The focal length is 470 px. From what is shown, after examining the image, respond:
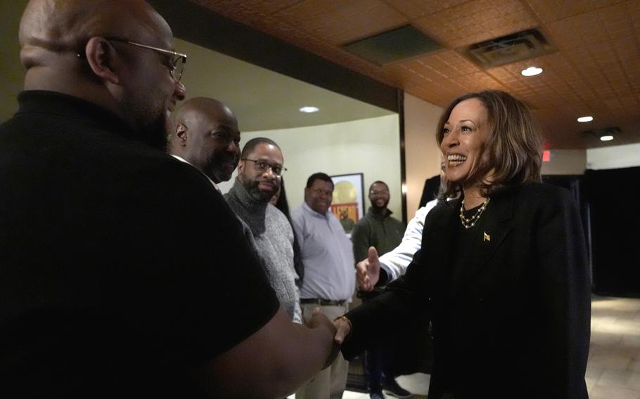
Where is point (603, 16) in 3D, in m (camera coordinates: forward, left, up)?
(3.29, -2.00, 1.29)

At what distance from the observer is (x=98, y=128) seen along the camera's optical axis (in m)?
0.72

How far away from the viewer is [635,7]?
3.16 m

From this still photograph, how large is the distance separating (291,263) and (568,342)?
1387 mm

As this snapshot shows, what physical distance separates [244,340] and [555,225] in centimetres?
96

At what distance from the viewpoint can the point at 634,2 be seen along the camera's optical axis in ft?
10.1

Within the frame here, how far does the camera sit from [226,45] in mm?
3145

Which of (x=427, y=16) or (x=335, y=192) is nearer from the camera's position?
(x=427, y=16)

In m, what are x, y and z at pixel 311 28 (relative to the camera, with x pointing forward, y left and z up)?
(3.36, 0.06, 1.24)

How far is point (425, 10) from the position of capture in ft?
10.2

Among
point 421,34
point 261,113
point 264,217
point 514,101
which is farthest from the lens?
point 261,113

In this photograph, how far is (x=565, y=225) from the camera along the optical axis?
1246mm

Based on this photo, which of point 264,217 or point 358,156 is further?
point 358,156

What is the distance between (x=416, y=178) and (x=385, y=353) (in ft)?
7.03

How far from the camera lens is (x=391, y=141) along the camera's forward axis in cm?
522

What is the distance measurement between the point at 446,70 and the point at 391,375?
2.82 meters

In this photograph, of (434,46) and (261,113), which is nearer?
(434,46)

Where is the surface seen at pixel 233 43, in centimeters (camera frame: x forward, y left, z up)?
(319, 60, 107)

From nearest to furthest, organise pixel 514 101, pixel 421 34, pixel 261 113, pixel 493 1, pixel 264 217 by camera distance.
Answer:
pixel 514 101 → pixel 264 217 → pixel 493 1 → pixel 421 34 → pixel 261 113

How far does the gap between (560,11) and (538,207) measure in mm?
2524

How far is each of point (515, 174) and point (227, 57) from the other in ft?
7.75

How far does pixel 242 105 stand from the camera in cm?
458

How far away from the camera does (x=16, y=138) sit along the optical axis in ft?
2.21
